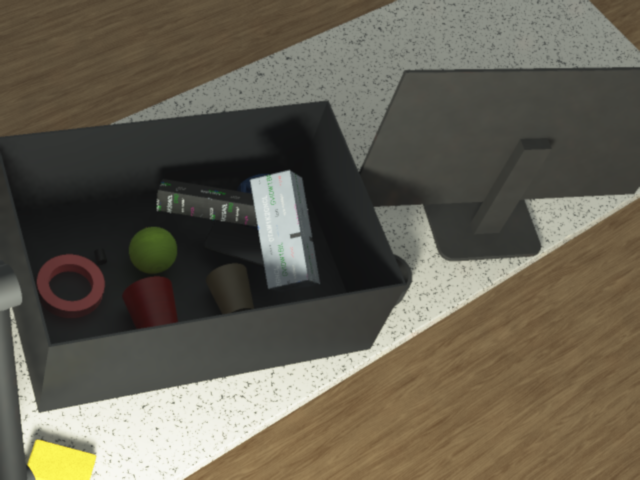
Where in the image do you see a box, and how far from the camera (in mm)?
(285, 232), 2209 mm

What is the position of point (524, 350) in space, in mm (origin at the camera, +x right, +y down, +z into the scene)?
(548, 296, 3508)

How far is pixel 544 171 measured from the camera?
246.7 centimetres

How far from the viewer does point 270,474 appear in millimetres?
3123

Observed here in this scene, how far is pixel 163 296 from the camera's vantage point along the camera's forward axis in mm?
2215

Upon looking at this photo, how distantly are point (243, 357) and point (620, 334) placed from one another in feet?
5.592

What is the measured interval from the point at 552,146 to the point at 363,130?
0.422 metres

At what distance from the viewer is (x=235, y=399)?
223.4cm

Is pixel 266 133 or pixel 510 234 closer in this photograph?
pixel 266 133

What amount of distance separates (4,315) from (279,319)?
0.601 metres

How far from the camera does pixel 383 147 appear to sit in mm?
2278

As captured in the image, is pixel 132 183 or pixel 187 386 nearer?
pixel 187 386

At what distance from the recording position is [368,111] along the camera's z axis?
268.0 centimetres

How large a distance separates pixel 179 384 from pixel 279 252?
28.1 centimetres

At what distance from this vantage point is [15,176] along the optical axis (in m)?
2.247

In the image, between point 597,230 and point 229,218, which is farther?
point 597,230

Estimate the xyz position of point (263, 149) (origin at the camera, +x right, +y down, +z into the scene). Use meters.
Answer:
(-0.105, -0.168, 2.429)

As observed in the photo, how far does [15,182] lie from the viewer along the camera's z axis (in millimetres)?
2261
